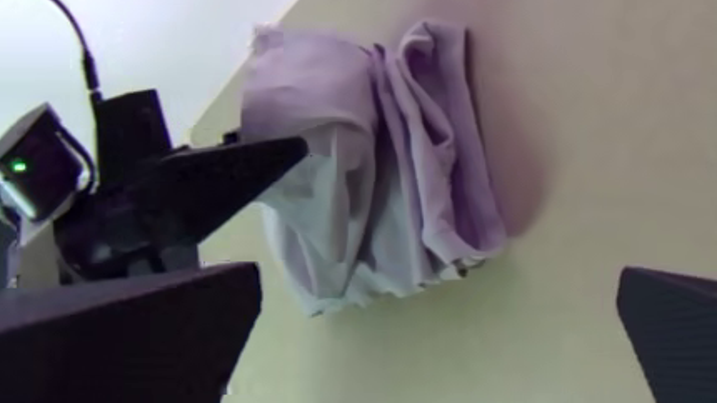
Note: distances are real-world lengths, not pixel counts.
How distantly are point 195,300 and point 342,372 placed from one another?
48.9 centimetres

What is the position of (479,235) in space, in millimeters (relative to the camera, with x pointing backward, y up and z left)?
(-363, -23, -77)

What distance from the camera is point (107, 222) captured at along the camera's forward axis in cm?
31.6

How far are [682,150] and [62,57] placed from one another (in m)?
0.77

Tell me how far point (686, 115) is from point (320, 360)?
1.474ft

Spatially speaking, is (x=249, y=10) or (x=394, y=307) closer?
(x=394, y=307)

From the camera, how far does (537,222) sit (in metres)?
0.33

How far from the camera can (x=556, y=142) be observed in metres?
0.32

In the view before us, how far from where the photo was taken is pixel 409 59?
1.265 feet

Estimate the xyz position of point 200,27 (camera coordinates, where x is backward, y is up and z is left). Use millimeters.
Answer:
(-703, 220, 210)

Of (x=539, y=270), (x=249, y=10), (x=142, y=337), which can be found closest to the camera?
(x=142, y=337)

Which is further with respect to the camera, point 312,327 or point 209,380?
point 312,327

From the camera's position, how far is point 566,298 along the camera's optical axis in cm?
31.6

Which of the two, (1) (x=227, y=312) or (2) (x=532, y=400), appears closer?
(1) (x=227, y=312)

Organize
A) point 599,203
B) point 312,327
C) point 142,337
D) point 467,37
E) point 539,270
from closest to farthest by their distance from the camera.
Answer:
point 142,337, point 599,203, point 539,270, point 467,37, point 312,327

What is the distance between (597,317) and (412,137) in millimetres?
161

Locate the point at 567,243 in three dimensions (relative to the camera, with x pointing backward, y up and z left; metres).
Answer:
(-0.314, -0.026, -0.119)

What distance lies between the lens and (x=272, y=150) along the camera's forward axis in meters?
0.32

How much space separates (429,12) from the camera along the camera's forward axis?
41.8cm

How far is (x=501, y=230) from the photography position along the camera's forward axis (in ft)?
1.18

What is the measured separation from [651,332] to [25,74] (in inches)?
34.98

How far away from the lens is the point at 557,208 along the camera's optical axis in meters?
0.32

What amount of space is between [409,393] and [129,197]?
27.5 cm
